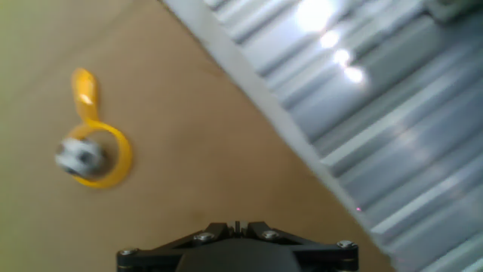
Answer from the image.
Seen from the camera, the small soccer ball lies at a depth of 28.8 cm.
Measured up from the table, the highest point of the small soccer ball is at 3.4 cm.
